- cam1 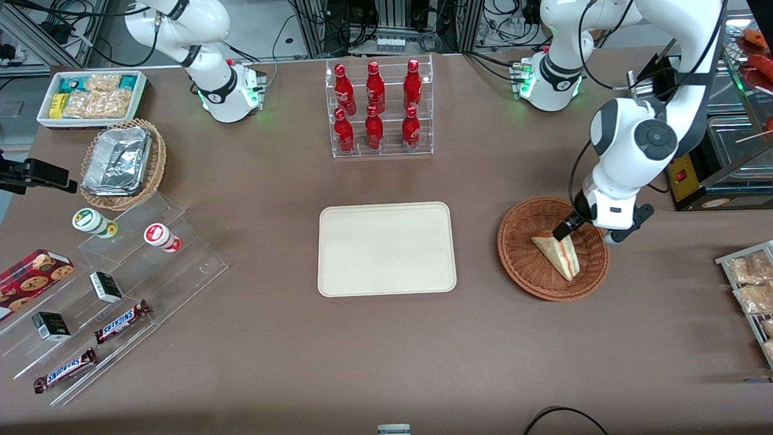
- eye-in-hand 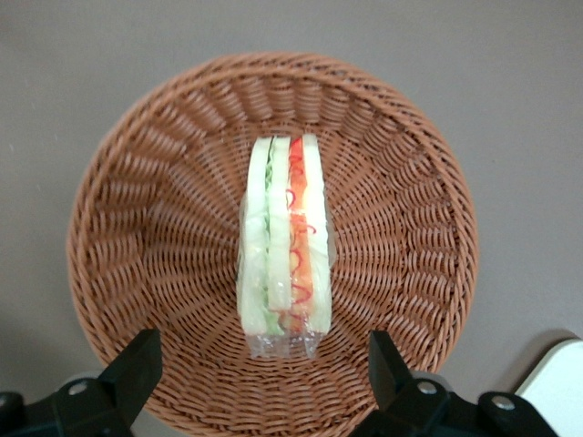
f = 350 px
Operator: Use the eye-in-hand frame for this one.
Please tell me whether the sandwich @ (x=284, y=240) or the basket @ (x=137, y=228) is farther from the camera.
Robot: basket
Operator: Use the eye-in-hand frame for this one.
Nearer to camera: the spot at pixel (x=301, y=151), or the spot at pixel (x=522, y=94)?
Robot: spot at pixel (x=301, y=151)
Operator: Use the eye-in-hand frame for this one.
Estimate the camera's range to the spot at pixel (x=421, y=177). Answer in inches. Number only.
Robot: 10.4
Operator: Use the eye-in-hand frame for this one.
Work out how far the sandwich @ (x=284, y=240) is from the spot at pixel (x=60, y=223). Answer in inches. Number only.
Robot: 8.2
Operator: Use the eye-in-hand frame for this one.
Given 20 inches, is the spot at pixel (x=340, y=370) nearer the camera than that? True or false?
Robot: true
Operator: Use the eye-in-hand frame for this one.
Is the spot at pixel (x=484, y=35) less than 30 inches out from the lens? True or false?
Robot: true
